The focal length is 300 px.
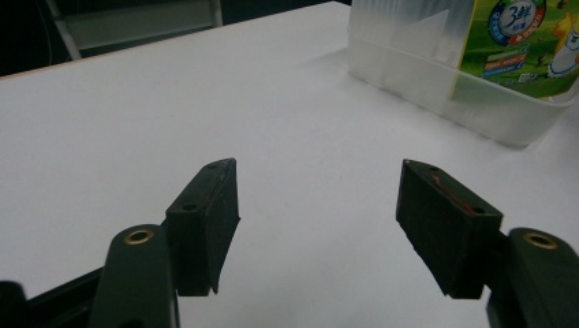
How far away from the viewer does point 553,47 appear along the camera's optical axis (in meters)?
0.26

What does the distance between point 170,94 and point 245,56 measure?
125 millimetres

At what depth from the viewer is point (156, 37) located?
5.159 ft

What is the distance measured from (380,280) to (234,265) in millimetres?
87

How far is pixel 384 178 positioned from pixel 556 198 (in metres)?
0.13

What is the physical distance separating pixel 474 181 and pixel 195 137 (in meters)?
0.24

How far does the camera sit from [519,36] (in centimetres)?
25.2

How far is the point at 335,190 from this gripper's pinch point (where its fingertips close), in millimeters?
115

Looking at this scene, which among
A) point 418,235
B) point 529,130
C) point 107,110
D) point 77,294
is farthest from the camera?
point 107,110

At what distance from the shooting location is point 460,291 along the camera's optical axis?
75mm

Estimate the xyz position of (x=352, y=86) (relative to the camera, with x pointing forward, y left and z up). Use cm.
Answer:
(34.4, -7.3, 9.0)

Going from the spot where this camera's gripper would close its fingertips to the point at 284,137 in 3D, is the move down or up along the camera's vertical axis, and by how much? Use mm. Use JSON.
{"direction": "up", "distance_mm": 32}

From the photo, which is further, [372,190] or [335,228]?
[372,190]

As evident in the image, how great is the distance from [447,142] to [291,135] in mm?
144

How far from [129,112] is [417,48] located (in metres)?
0.34

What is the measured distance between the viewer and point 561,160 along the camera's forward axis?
10.24 inches

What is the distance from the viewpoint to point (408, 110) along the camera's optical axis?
31.2 centimetres

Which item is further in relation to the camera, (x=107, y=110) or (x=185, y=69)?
(x=185, y=69)

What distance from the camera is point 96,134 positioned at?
26.3 cm

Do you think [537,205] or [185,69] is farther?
[185,69]

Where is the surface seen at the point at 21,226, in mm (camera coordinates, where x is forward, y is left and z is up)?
(192, 175, -40)

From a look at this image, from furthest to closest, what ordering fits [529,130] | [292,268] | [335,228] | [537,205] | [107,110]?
[107,110] > [529,130] > [537,205] > [335,228] > [292,268]

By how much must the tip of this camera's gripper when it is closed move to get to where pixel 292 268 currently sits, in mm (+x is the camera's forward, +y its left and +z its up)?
(64, 8, -55)

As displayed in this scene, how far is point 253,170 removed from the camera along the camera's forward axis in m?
0.24

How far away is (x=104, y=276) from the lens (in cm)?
5.5

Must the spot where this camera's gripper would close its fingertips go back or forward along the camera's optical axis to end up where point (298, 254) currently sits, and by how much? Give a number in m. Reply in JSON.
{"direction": "forward", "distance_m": 0.071}

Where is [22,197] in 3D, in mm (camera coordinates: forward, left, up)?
(208, 189, -23)
